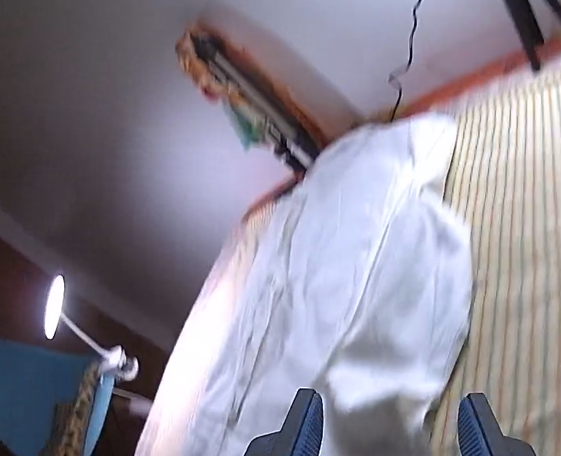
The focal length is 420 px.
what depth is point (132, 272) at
It's about 157.1 centimeters away.
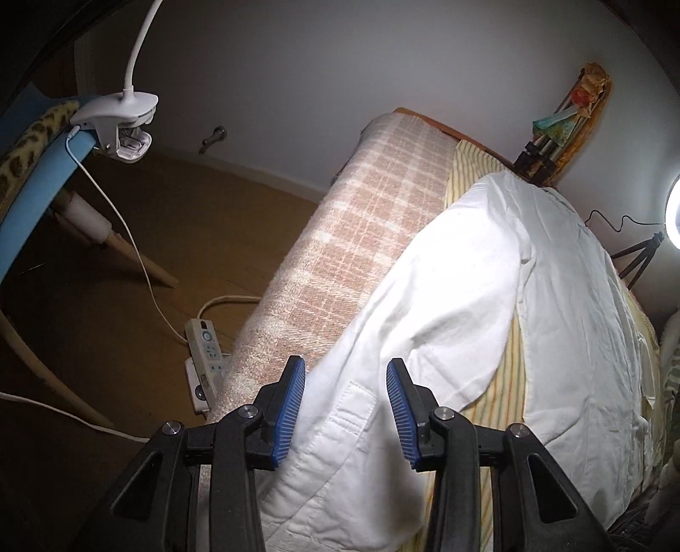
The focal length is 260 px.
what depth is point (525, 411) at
It's about 14.5 centimeters away.
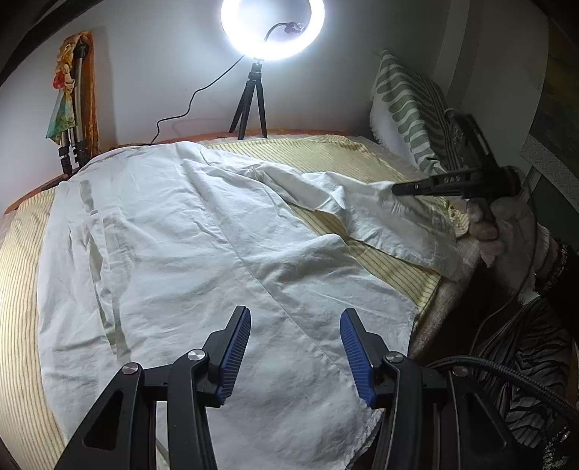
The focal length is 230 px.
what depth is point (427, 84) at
It's about 79.2 centimeters away.
